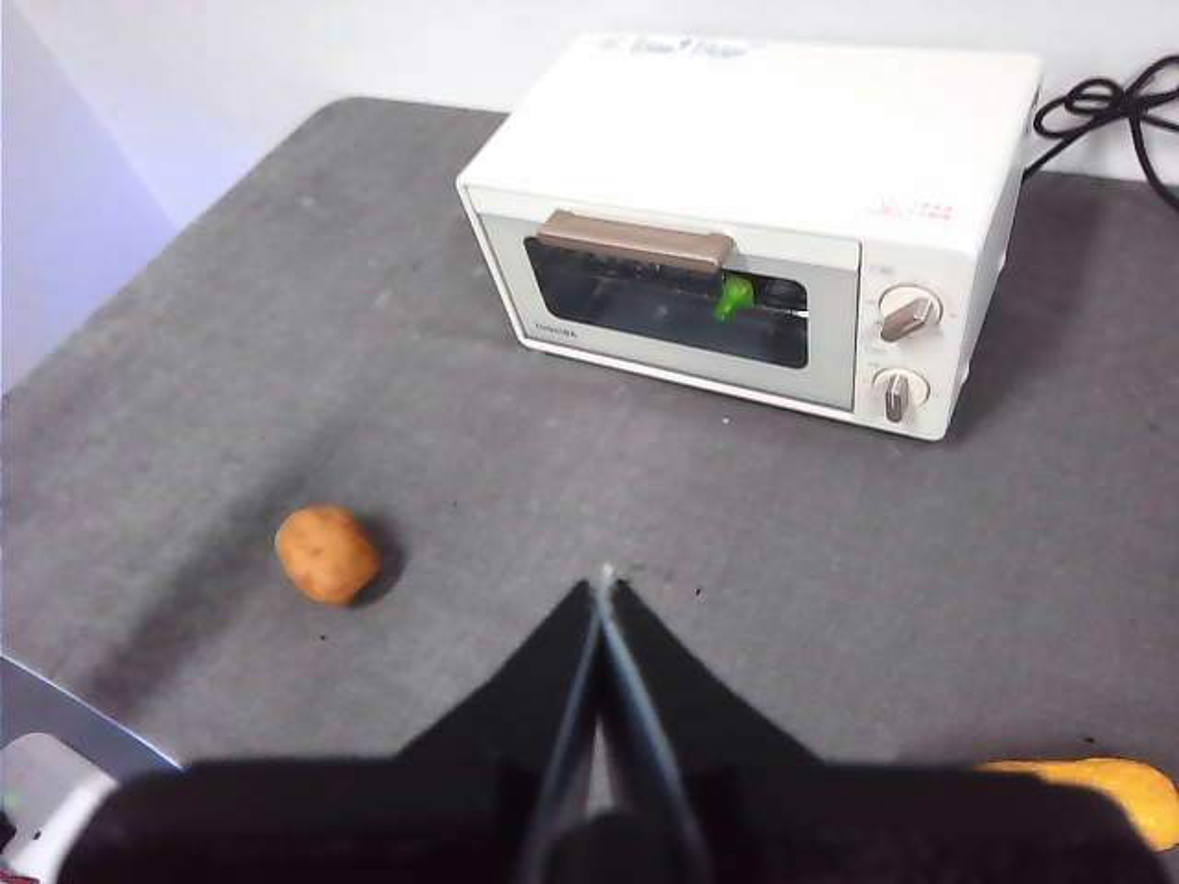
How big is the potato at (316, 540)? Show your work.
True size ≈ 8.2 cm
Edges: (289, 513), (363, 588)
Size in the image = √((363 − 289)² + (588 − 513)²) = 105 px
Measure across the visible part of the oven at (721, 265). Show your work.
True size ≈ 26.0 cm
Edges: (697, 385), (767, 45)
Size in the image = √((767 − 697)² + (385 − 45)²) = 347 px
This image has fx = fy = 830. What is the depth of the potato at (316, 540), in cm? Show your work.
Depth = focal length × true size ÷ size in the image = 830 × 8.2 ÷ 105 = 64.8 cm
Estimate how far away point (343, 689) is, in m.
0.59
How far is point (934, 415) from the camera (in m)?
0.58
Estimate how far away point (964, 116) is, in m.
0.53
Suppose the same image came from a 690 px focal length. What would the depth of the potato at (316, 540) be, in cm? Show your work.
Depth = focal length × true size ÷ size in the image = 690 × 8.2 ÷ 105 = 53.9 cm
